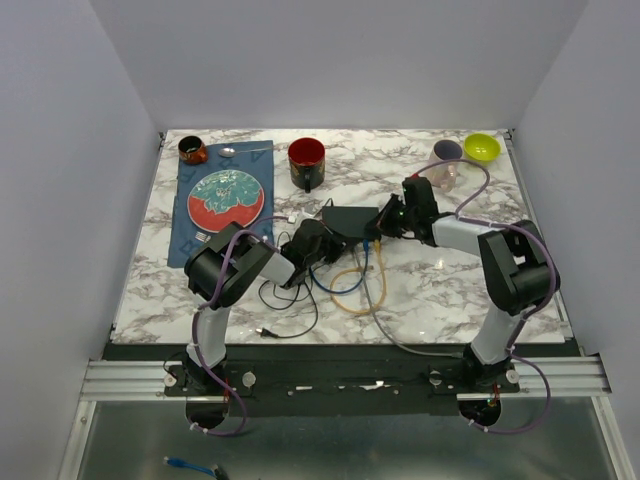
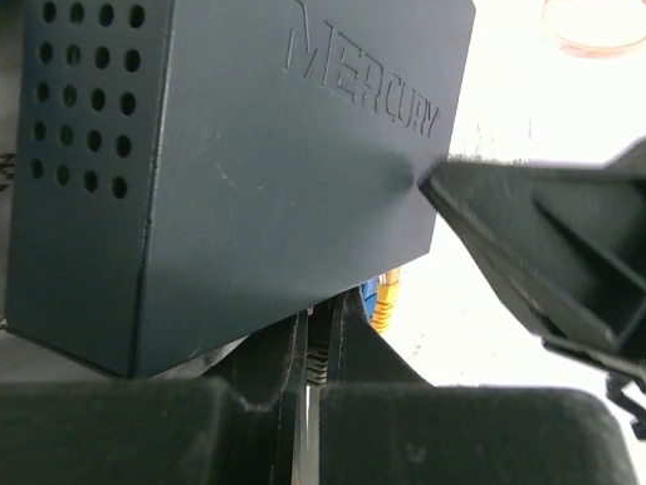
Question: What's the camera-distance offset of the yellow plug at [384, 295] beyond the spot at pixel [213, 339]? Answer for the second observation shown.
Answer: ~0.120 m

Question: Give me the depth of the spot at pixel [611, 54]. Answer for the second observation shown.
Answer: ~0.333 m

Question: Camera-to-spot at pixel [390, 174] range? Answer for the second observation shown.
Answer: ~0.133 m

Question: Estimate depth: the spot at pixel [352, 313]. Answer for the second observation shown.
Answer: ~0.110 m

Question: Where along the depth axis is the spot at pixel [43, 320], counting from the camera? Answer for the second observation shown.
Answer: ~0.068 m

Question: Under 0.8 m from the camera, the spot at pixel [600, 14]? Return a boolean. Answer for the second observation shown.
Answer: True

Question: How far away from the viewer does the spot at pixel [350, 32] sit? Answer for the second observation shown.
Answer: ~0.094 m

